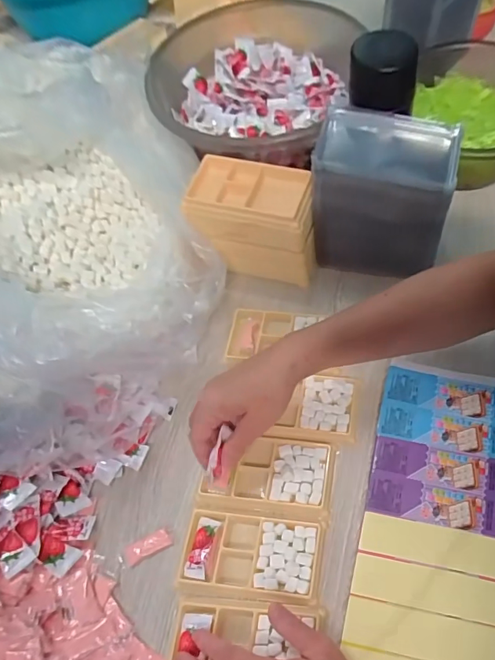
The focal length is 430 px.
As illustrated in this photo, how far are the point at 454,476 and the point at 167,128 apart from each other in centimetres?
52.5

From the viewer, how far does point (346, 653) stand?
30.9cm

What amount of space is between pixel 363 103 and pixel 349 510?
0.41m

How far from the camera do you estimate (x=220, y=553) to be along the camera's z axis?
1.259 ft

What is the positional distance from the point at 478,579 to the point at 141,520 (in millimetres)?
332

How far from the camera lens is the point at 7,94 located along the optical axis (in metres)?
0.72

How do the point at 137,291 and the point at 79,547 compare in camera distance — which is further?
the point at 137,291

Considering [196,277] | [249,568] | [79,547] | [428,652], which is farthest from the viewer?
[196,277]

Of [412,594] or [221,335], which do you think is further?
[221,335]

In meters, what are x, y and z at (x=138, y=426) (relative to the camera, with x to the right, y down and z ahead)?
(-0.114, 0.110, 0.485)

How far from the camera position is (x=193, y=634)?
338 mm

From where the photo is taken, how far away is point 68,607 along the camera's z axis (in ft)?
1.25

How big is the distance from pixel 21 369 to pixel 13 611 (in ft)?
0.68

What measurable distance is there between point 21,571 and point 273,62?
0.73 m

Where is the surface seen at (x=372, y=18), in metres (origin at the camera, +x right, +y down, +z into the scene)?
(0.272, -0.604, 1.037)

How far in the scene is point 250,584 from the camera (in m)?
0.36

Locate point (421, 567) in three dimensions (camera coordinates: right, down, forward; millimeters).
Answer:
(157, 217, 338)

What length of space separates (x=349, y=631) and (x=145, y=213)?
0.55 meters

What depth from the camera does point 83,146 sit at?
692 millimetres

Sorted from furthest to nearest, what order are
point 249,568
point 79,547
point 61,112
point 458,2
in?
1. point 458,2
2. point 61,112
3. point 79,547
4. point 249,568

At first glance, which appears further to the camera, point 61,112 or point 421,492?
point 61,112

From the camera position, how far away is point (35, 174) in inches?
27.88

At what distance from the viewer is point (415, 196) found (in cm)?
45.6
